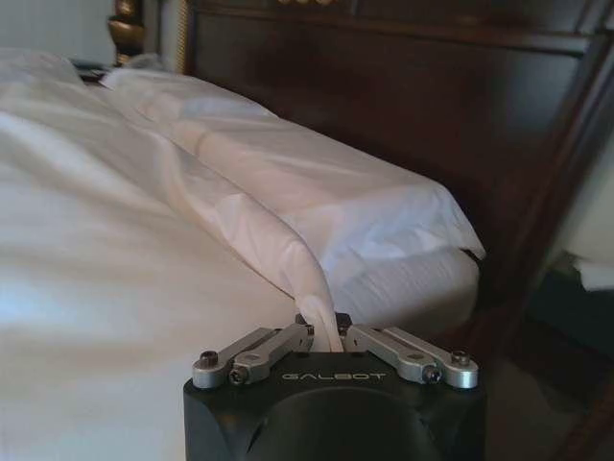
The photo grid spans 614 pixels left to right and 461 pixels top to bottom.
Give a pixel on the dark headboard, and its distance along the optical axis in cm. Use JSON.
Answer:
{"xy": [403, 107], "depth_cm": 87.5}

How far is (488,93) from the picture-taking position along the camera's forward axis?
73.7 cm

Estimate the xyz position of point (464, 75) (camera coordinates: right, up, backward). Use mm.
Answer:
(334, 324, -767)

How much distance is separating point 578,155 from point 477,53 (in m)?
0.278

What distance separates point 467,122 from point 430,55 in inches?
6.93

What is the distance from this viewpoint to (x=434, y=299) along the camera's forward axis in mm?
658

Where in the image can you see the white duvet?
(289, 250)

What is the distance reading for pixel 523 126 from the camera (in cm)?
70.0

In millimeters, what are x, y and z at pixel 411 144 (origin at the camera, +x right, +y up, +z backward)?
(252, 205, -869)

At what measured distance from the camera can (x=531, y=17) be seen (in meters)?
0.693

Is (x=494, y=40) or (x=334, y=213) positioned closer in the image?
(x=334, y=213)

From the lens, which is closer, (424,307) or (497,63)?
(424,307)

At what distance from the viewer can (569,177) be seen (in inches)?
26.07

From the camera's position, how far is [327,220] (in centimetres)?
55.1

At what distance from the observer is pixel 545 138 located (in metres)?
0.672

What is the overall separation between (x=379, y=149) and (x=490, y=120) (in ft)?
0.869

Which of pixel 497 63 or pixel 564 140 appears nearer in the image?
pixel 564 140

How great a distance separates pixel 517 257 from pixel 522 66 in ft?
1.189

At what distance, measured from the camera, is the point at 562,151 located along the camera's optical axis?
65.1cm
